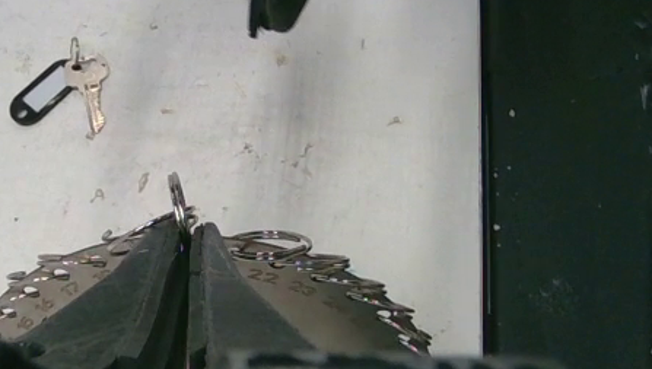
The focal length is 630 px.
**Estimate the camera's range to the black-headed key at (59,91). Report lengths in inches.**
Approximately 13 in

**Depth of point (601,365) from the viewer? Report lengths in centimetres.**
Approximately 25 cm

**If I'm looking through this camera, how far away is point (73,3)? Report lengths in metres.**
Approximately 0.37 m

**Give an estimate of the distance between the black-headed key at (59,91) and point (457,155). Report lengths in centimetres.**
Approximately 21 cm

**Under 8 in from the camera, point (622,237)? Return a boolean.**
False

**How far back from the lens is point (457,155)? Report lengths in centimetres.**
Approximately 30 cm

